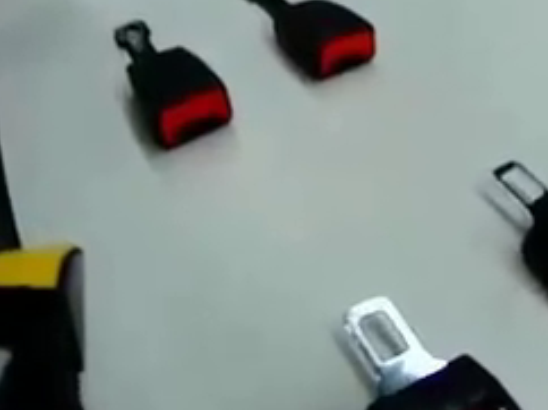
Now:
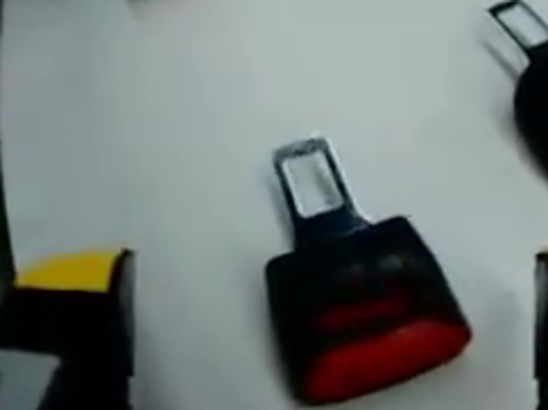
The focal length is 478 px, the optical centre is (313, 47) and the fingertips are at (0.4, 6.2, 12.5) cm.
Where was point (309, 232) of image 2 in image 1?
[390, 377]
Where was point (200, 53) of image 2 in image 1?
[237, 220]
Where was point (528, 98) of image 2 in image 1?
[535, 246]
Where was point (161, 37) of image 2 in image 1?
[194, 201]
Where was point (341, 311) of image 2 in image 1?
out of view
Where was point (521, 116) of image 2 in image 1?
[531, 261]
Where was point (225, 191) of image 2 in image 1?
[300, 351]
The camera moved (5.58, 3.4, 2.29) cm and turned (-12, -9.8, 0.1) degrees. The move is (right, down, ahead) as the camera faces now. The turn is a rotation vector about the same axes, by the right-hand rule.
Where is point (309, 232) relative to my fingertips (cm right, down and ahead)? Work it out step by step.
Same point in image 1: (390, 377)
Lens distortion: too large to triangulate
Estimated depth ≈ 13.9 cm
Right of the camera ≈ -0.1 cm
Down from the camera ≈ 5.7 cm
From the fingertips = (right, down, depth) − fingertips = (-0.1, 5.7, 13.9) − (0.4, 6.2, 12.5) = (-0.5, -0.5, 1.4) cm
If I closed now, would that point be between the fingertips? maybe
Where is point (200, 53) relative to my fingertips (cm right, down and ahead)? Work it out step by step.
Same point in image 1: (237, 220)
Lens distortion: small
Corrected for the turn = (237, 220) rotated by (12, 9.8, -0.1) degrees = (322, 112)
Parallax in x = 322 − 200 = 122 px
Pixels from centre = 322 − 313 = 9 px
Depth = (focal length × move right − pixels from centre × move ahead) / parallax = (478 × 5.58 − 9 × 2.29) / 122 = (2667.24 − 20.61) / 122 = 2646.63 / 122 = 21.7 cm
Right of the camera = (x − centre x) × depth / focal length = (200 − 313) × 21.7 / 478 = -5.1 cm
Down from the camera = (y − centre y) × depth / focal length = (53 − 47) × 21.7 / 478 = 0.3 cm
From the fingertips = (right, down, depth) − fingertips = (-5.1, 0.3, 21.7) − (0.4, 6.2, 12.5) = (-5.5, -5.9, 9.2) cm
If I closed now, would that point be between the fingertips? no
